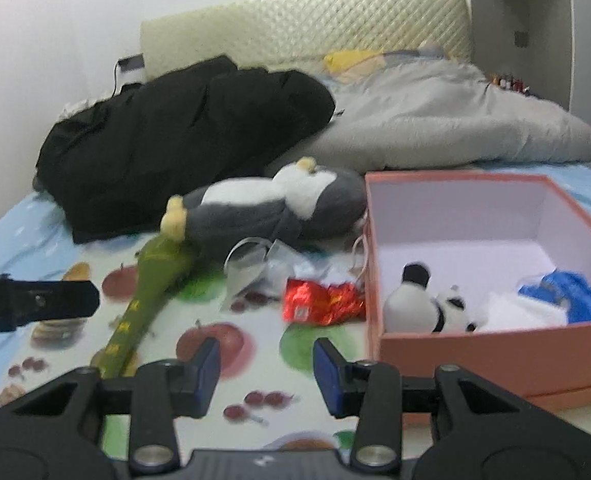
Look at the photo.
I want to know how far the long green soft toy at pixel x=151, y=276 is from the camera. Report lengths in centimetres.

50.8 centimetres

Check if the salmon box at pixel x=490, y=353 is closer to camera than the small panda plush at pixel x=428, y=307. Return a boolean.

true

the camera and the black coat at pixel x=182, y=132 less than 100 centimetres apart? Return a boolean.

true

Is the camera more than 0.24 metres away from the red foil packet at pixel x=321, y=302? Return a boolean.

true

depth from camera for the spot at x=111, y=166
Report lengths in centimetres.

68.1 centimetres

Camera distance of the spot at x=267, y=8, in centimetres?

174.9 centimetres

